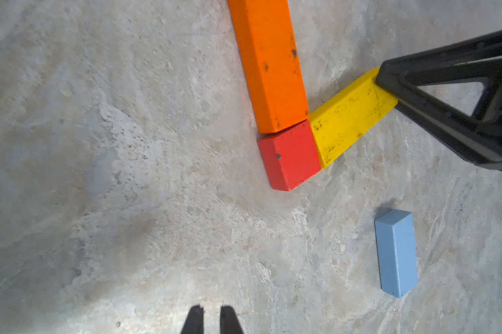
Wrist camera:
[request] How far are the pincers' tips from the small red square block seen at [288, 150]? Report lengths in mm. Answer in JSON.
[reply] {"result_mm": 89}
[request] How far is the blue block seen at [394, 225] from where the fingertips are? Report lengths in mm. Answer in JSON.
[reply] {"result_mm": 175}
